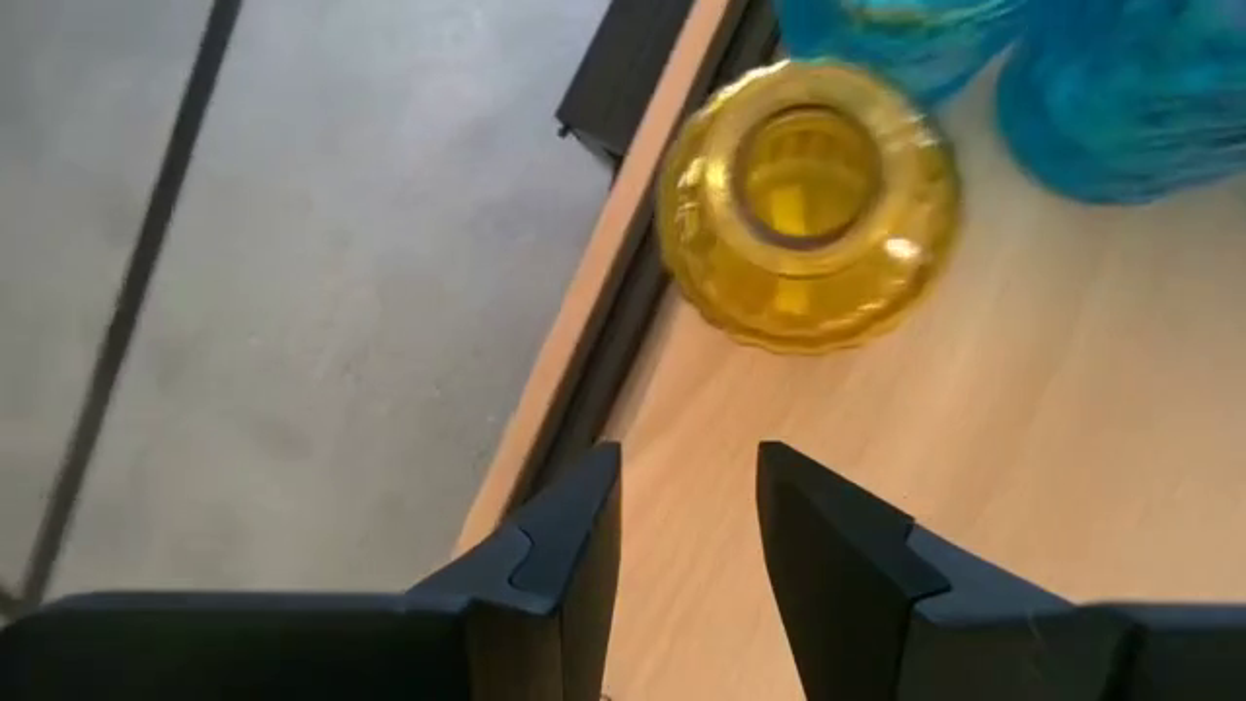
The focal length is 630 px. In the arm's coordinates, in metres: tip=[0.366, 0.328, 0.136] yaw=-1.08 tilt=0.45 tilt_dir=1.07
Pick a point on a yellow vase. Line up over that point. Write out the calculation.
Yellow vase: pixel (768, 279)
Spot straight below the gripper: (739, 424)
Offset right in the image ≈ 0.013 m
Offset up in the image ≈ 0.035 m
Image right, in the arm's axes = (cos(yaw), sin(yaw)) = (cos(-1.08), sin(-1.08)) = (0.471, -0.882)
Image up, in the arm's axes = (-sin(yaw), cos(yaw)) = (0.882, 0.471)
Move = offset right * image right + offset up * image up = 0.013 * (0.471, -0.882) + 0.035 * (0.882, 0.471) = (0.037, 0.005) m
New position = tip + move = (0.366, 0.328) + (0.037, 0.005) = (0.403, 0.333) m
Length of the move = sqrt(0.037^2 + 0.005^2) = 0.037 m
Already lined up (within 0.02 m)? 0.037 >= 0.02, so no
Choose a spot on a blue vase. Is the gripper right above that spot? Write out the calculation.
Blue vase: pixel (919, 39)
Spot straight below the gripper: (739, 424)
Offset right in the image ≈ 0.044 m
Offset up in the image ≈ 0.082 m
Image right, in the arm's axes = (cos(yaw), sin(yaw)) = (cos(-1.08), sin(-1.08)) = (0.471, -0.882)
Image up, in the arm's axes = (-sin(yaw), cos(yaw)) = (0.882, 0.471)
Move = offset right * image right + offset up * image up = 0.044 * (0.471, -0.882) + 0.082 * (0.882, 0.471) = (0.093, 0.000) m
New position = tip + move = (0.366, 0.328) + (0.093, 0.000) = (0.459, 0.328) m
Length of the move = sqrt(0.093^2 + 0.000^2) = 0.093 m
Lined up (within 0.02 m)? 0.093 >= 0.02, so no
